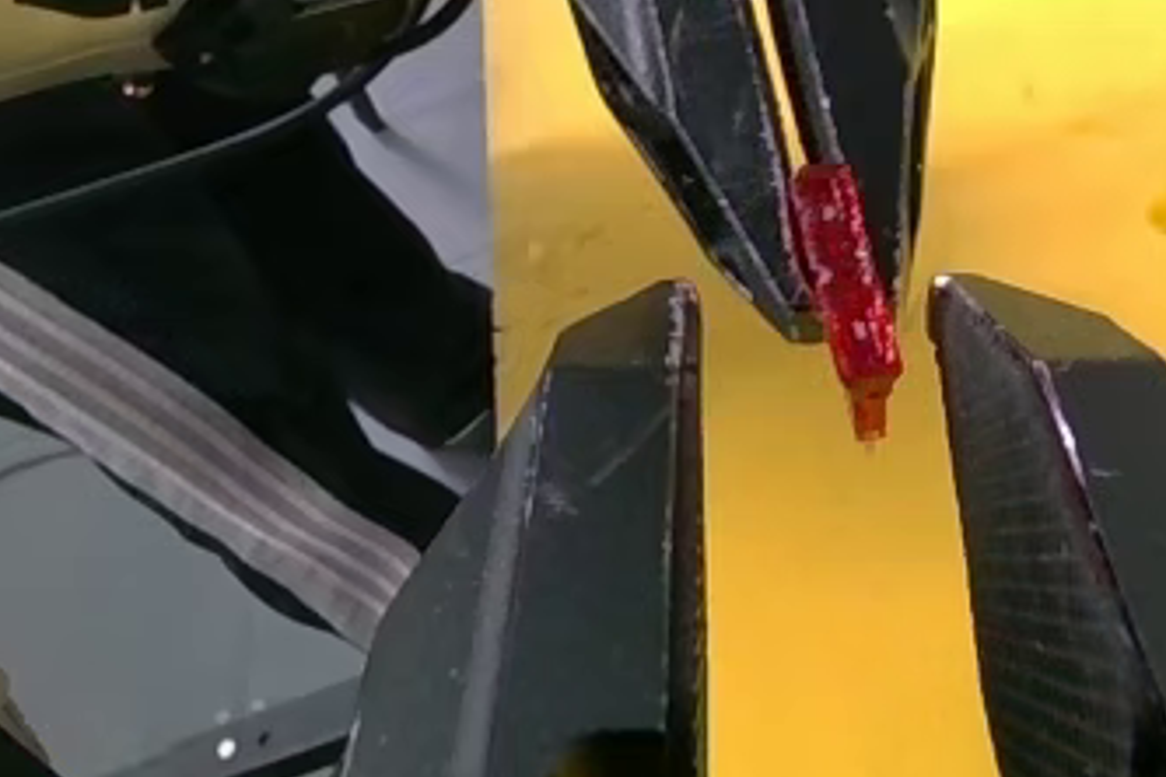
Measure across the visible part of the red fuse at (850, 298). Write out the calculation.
True size ≈ 2.2 cm
Edge pixels: (810, 165), (885, 409)
Size in the image = √((885 - 810)² + (409 - 165)²) = 255 px
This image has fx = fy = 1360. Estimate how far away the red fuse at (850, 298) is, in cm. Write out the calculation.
Depth = focal length · true size / size in the image = 1360 · 2.2 / 255 = 11.7 cm
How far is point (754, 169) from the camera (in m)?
0.117
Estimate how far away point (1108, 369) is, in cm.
7.8
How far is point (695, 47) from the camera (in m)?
0.125
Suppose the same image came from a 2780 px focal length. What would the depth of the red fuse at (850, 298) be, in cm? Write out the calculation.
Depth = focal length · true size / size in the image = 2780 · 2.2 / 255 = 24.0 cm
